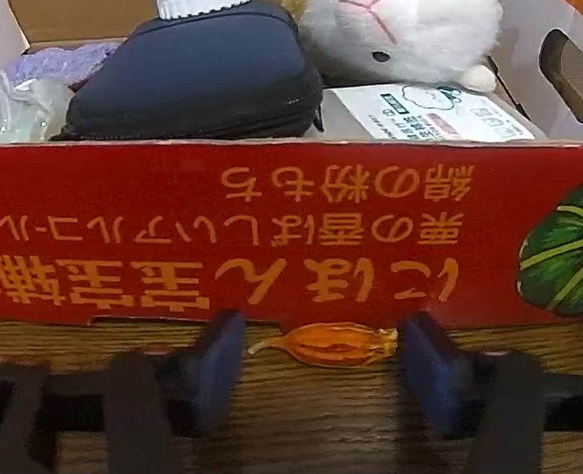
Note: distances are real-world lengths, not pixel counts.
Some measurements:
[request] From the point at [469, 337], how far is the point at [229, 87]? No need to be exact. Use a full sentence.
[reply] As the crow flies, the point at [469, 337] to the point at [229, 87] is 10cm.
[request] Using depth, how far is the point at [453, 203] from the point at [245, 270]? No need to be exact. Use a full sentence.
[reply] The distance of the point at [453, 203] from the point at [245, 270] is about 6cm.
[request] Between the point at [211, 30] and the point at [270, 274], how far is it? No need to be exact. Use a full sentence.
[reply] In the real scene, the point at [270, 274] and the point at [211, 30] are separated by 8cm, point to point.
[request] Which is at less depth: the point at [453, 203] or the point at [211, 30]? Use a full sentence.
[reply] Of the point at [211, 30] and the point at [453, 203], the one nearer the lens is the point at [453, 203].
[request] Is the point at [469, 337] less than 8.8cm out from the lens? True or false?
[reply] False
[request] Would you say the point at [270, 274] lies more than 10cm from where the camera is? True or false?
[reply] True
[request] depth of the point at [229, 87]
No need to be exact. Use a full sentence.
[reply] The point at [229, 87] sits 15cm from the camera.
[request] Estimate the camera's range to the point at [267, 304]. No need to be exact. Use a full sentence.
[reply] The range from the camera to the point at [267, 304] is 17cm.
